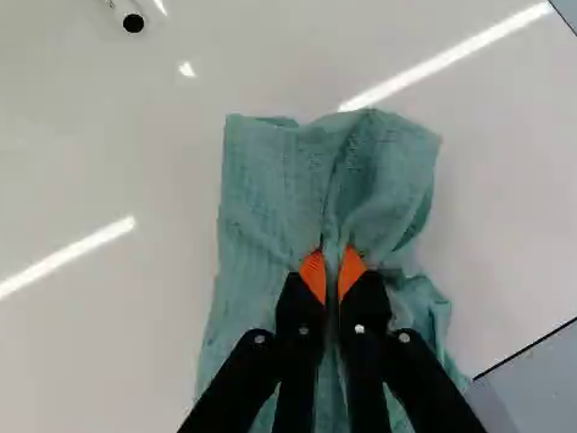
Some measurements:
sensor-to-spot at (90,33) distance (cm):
27.1
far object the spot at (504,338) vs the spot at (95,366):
spot at (95,366)
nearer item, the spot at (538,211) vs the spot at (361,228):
spot at (361,228)
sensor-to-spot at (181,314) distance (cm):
22.4
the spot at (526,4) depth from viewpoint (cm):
20.4
